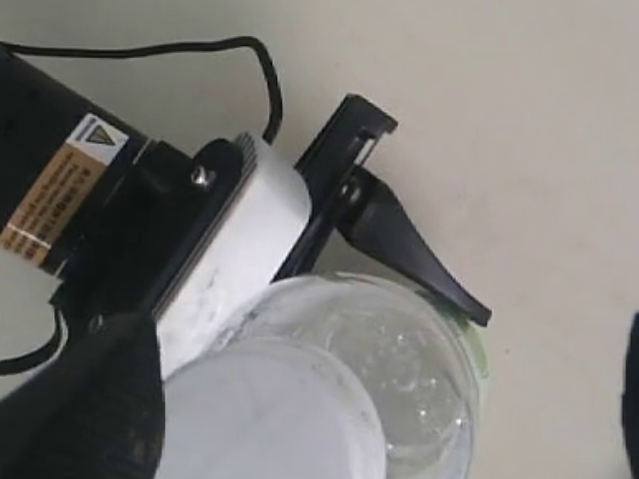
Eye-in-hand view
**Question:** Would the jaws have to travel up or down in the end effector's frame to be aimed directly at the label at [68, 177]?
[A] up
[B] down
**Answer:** [B] down

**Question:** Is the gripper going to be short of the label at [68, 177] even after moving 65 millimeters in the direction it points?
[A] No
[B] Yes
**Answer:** [B] Yes

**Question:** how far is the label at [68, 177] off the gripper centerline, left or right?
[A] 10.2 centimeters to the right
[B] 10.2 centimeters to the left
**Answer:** [B] 10.2 centimeters to the left

